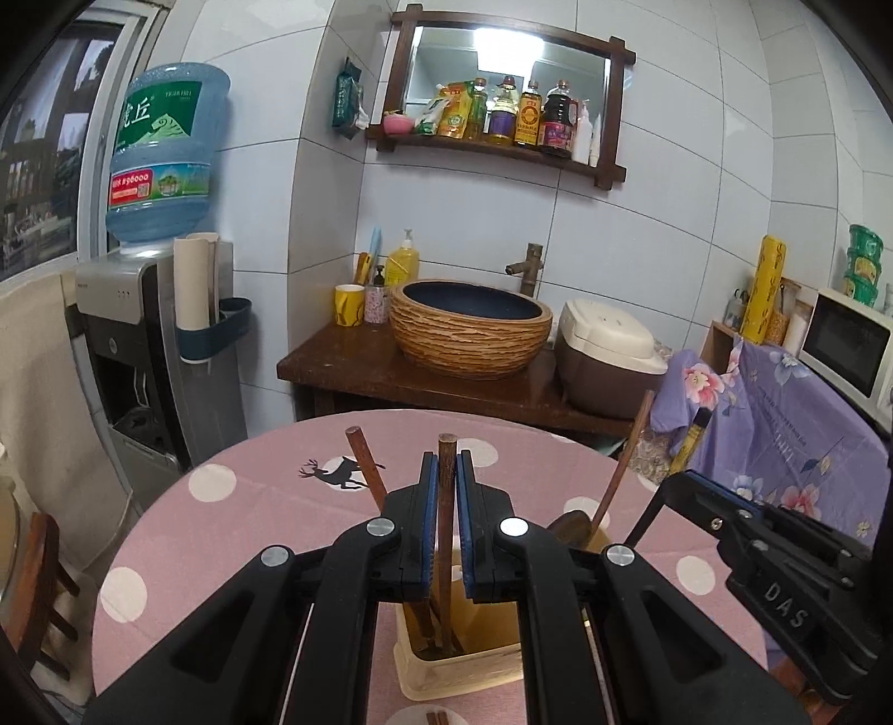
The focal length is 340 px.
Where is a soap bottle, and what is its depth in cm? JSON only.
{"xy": [402, 262], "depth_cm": 94.2}
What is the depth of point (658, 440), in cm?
65.2
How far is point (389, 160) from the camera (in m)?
0.881
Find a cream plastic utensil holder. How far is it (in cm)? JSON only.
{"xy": [464, 664], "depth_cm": 12.0}
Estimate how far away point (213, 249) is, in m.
0.455
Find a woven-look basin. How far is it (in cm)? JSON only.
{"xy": [469, 329], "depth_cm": 63.3}
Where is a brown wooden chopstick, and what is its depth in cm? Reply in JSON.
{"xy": [445, 446], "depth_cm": 11.5}
